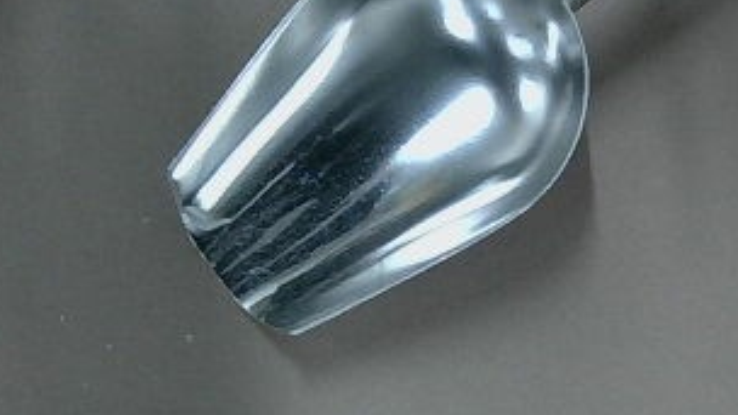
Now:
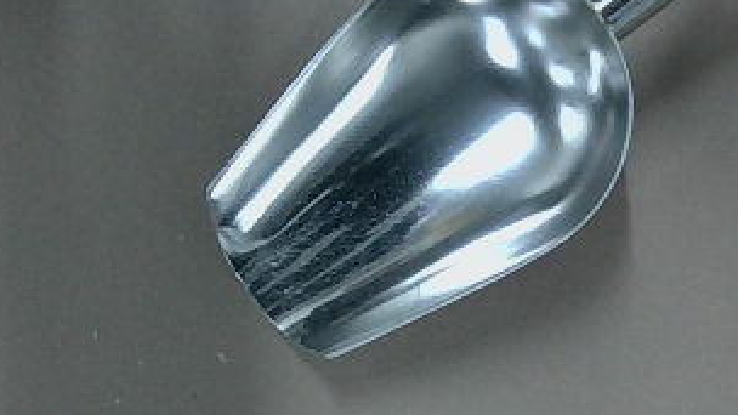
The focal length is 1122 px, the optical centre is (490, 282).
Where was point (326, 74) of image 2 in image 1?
[285, 50]
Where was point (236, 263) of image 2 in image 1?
[200, 242]
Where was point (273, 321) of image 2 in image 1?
[238, 300]
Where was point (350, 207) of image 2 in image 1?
[313, 185]
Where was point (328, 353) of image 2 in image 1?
[294, 329]
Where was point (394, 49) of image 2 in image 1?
[352, 24]
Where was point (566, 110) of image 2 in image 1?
[526, 82]
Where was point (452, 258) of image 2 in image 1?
[415, 232]
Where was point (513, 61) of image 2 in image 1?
[471, 34]
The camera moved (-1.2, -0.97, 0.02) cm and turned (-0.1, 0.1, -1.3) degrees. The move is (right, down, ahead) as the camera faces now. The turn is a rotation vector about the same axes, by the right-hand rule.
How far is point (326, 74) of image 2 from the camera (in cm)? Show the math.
Same point in image 1: (285, 50)
Lens distortion: small
With the camera's turn undone = (285, 50) rotated by (0.1, -0.1, 1.3) degrees = (288, 43)
Parallax in x = 288 − 326 = -38 px
Pixels from centre = 288 − 490 = -202 px
Depth = (focal length × move right − pixels from centre × move ahead) ÷ parallax = (1122 × (-1.2) − (-202) × 0.02) ÷ (-38) = (-1346.4 − (-4.04)) ÷ (-38) = -1342.36 ÷ (-38) = 35.3 cm
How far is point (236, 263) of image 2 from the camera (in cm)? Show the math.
Same point in image 1: (200, 242)
Lens distortion: small
With the camera's turn undone = (200, 242) rotated by (0.1, -0.1, 1.3) degrees = (199, 233)
Parallax in x = 199 − 236 = -37 px
Pixels from centre = 199 − 490 = -291 px
Depth = (focal length × move right − pixels from centre × move ahead) ÷ parallax = (1122 × (-1.2) − (-291) × 0.02) ÷ (-37) = (-1346.4 − (-5.82)) ÷ (-37) = -1340.58 ÷ (-37) = 36.2 cm
